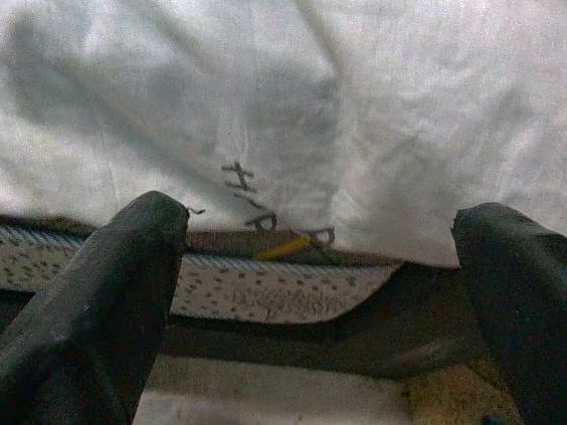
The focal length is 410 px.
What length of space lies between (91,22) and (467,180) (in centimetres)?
15.9

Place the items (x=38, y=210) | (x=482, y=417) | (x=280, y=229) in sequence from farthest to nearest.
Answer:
(x=482, y=417) → (x=280, y=229) → (x=38, y=210)

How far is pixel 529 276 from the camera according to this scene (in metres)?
0.07

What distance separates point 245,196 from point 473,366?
52.2 cm

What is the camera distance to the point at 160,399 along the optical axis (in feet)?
1.86

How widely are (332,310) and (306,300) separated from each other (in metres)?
0.05

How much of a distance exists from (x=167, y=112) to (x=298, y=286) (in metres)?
0.20

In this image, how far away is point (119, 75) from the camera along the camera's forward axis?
17.1cm

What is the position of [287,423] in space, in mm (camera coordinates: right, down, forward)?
(6, 303, 599)

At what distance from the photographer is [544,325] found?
0.07 meters

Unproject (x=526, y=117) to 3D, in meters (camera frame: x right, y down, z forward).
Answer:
(0.086, -0.034, 0.141)

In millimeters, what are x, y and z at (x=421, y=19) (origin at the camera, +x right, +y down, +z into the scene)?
(48, -66, 136)

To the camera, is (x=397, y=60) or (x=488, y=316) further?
(x=397, y=60)

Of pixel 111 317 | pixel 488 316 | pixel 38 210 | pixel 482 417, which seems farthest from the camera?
pixel 482 417

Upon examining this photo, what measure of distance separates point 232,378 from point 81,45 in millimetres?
537

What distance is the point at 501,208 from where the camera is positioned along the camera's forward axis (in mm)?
92

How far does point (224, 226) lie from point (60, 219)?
86 millimetres

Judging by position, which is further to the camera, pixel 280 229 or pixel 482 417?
pixel 482 417

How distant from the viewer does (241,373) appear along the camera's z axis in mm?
611

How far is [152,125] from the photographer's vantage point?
0.615 ft

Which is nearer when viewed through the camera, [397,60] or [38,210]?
[397,60]

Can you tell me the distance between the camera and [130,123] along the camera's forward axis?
19.0cm

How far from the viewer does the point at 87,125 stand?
192mm
